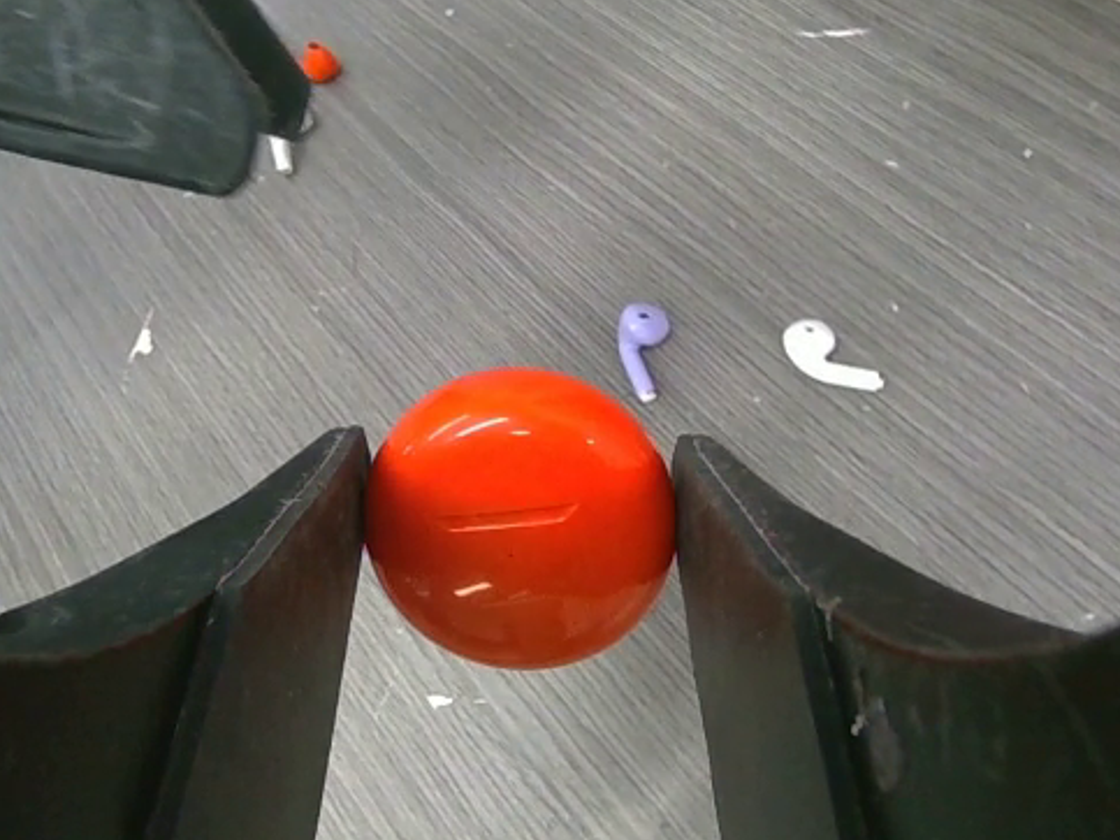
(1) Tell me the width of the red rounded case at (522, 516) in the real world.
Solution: ~0.046 m.
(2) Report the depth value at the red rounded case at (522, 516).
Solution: ~0.131 m.
